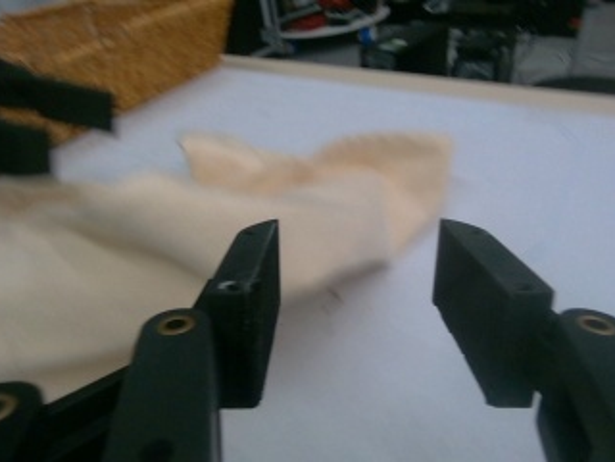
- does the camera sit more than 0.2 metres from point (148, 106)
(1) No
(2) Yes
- 2
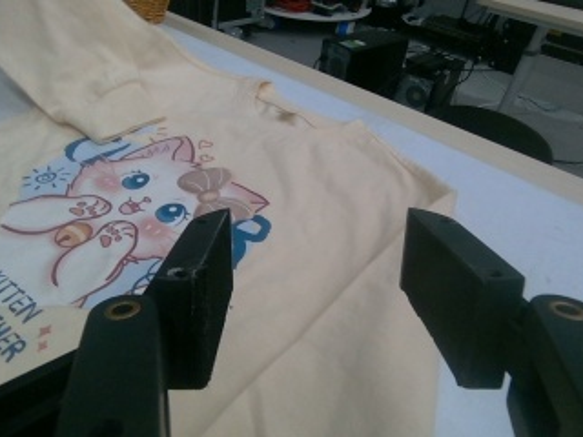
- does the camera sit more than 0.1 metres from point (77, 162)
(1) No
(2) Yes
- 2
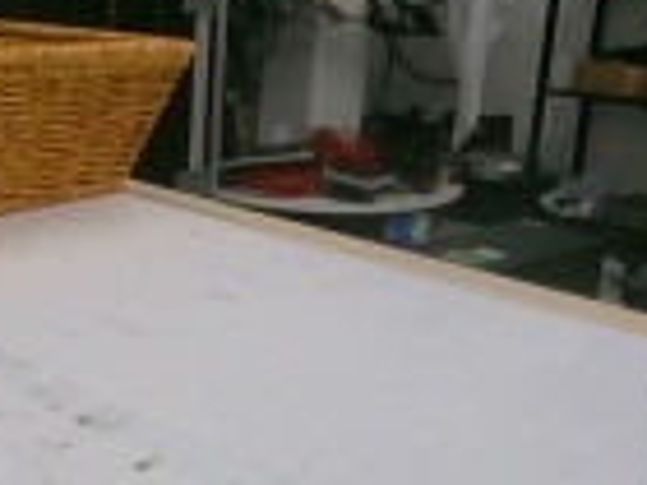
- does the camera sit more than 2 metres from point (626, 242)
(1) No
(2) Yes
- 2
